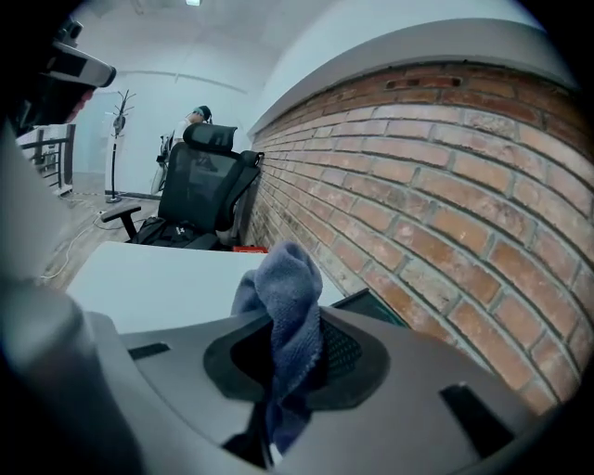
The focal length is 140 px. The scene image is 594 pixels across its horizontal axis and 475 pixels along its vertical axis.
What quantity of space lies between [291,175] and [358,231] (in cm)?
49.7

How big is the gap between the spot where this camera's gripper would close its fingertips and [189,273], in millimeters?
257

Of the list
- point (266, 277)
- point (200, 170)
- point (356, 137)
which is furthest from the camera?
point (200, 170)

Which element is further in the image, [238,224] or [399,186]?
[238,224]

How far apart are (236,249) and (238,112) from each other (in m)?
2.416

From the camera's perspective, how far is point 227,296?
235mm

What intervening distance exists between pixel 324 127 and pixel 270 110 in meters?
0.746

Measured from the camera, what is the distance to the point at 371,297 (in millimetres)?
263

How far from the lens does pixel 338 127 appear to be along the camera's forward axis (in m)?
0.433

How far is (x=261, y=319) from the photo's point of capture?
0.257 feet

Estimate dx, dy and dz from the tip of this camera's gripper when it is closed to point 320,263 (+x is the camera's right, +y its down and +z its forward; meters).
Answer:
(0.071, 0.033, 0.344)

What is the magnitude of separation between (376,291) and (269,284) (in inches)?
11.46

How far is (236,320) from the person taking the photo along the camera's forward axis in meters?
0.073

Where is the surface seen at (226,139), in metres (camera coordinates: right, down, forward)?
(-0.404, -0.537, 0.622)

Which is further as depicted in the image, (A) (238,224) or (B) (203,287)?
(A) (238,224)

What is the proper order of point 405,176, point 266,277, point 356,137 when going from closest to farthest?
point 266,277
point 405,176
point 356,137

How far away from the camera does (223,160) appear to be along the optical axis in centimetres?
66.5

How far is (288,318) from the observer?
0.257 feet

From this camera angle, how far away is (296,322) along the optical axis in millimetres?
80

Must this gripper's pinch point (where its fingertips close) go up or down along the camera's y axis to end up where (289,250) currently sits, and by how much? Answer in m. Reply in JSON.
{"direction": "up", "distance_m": 0.044}

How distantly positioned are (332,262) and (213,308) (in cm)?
32.2

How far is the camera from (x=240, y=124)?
6.069 ft

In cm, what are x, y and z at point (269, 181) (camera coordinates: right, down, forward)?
(-22.9, -41.3, 97.3)

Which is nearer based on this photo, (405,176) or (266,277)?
(266,277)

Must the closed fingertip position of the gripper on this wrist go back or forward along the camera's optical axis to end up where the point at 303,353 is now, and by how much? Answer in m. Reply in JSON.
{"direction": "back", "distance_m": 0.033}

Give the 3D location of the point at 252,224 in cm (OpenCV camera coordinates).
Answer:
(-43.6, -12.4, 123.2)

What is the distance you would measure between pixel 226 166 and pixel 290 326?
847mm
